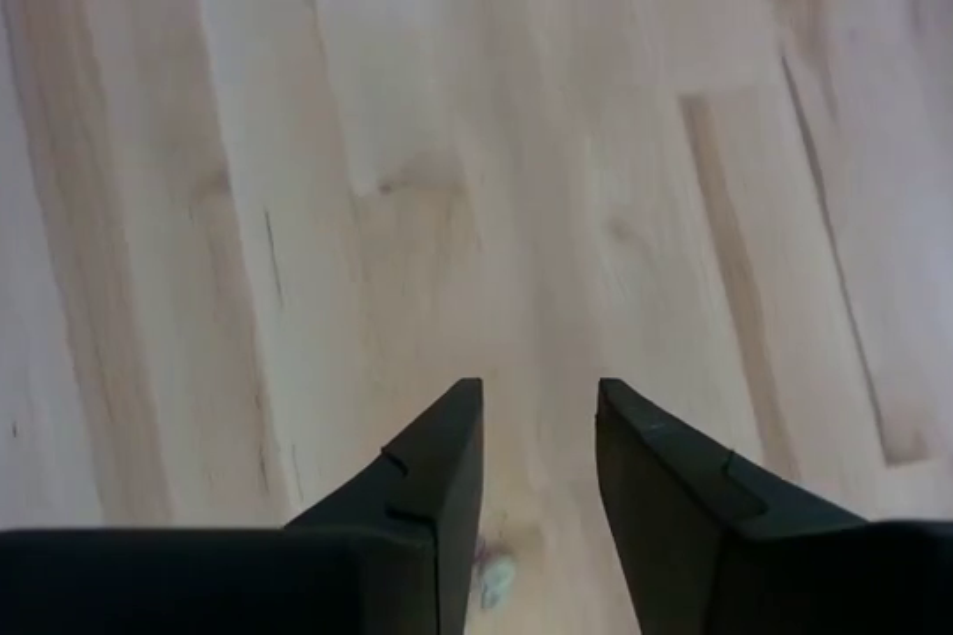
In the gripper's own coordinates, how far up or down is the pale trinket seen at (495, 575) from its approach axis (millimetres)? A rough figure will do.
107 mm down
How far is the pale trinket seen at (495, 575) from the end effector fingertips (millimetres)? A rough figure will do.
about 127 mm
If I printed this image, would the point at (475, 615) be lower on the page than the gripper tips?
yes
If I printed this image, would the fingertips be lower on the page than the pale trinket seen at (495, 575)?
no
